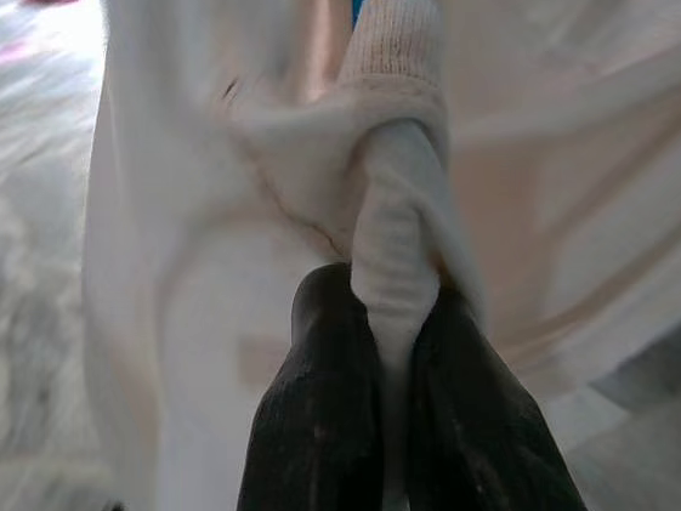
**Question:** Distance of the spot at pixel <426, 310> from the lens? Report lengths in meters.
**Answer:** About 0.070 metres

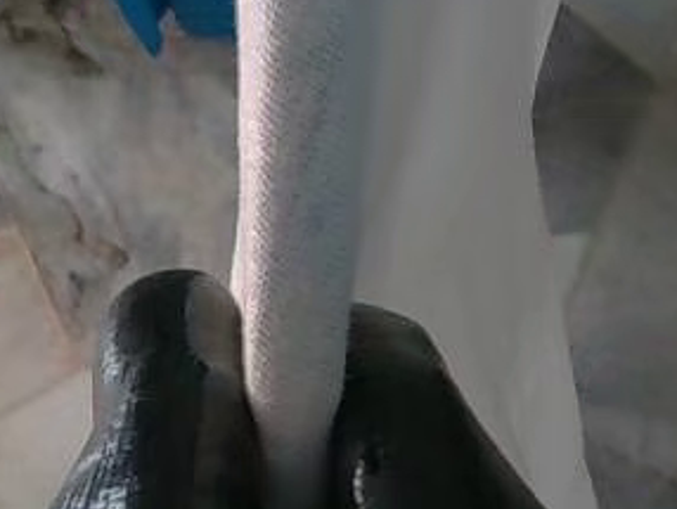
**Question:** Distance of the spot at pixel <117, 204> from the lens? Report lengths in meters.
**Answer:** About 0.976 metres

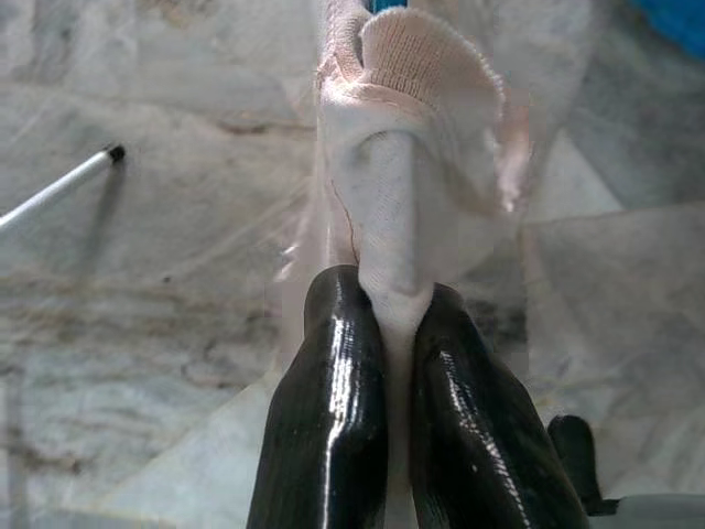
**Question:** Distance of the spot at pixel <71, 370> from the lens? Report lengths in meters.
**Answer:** About 0.657 metres

